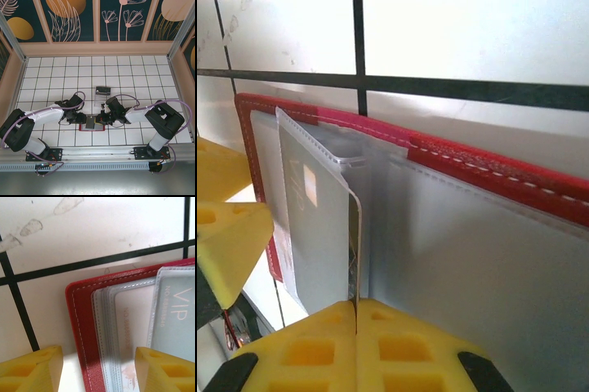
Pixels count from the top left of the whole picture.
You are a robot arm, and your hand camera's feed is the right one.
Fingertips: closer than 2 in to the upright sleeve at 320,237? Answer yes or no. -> Yes.
